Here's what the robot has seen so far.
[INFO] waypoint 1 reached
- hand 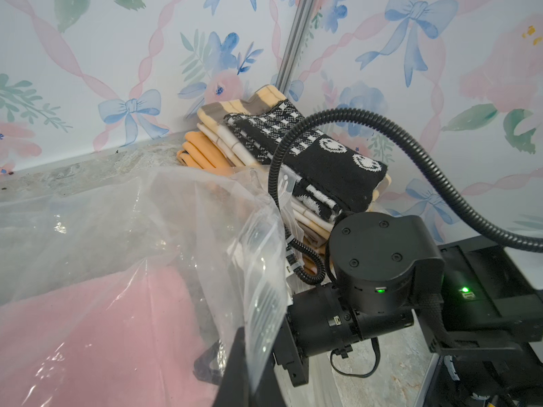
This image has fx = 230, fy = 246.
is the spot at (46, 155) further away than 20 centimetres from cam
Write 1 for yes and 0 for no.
1
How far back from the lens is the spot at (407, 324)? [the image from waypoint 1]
approx. 21.5 centimetres
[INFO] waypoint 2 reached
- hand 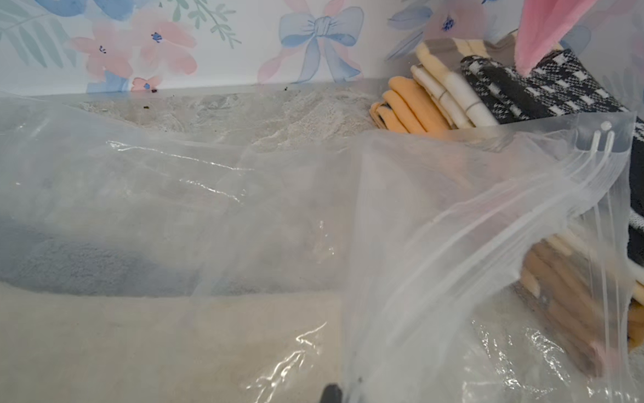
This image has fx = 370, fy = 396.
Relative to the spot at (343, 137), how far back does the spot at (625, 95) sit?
approx. 11.6 centimetres
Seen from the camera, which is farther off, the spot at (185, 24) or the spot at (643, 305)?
the spot at (185, 24)
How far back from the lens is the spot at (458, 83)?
approx. 49.5 centimetres
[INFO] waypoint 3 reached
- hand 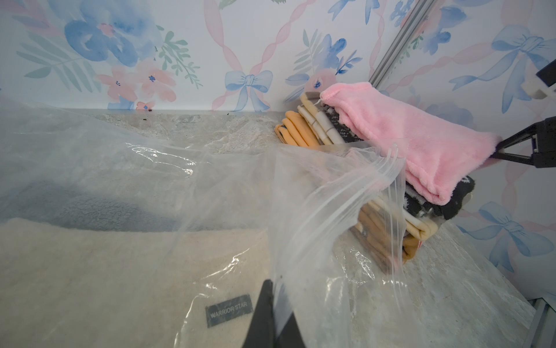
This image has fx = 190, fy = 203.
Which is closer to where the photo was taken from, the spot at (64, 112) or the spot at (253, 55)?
the spot at (64, 112)
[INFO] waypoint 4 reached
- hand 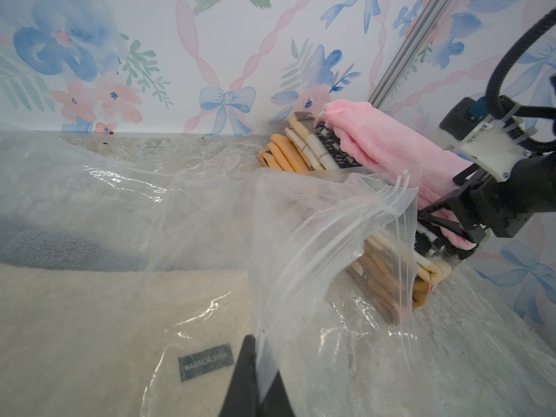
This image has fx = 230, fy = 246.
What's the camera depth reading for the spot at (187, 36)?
approx. 42.7 centimetres
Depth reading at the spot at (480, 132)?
approx. 28.9 centimetres
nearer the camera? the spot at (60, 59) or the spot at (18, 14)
the spot at (18, 14)
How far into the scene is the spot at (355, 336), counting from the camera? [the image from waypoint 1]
approx. 22.0 centimetres
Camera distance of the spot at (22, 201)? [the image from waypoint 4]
approx. 29.0 centimetres
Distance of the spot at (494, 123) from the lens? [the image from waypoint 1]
approx. 52.3 centimetres
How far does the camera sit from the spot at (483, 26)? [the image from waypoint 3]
approx. 51.1 centimetres
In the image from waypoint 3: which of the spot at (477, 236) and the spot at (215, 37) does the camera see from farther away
the spot at (477, 236)
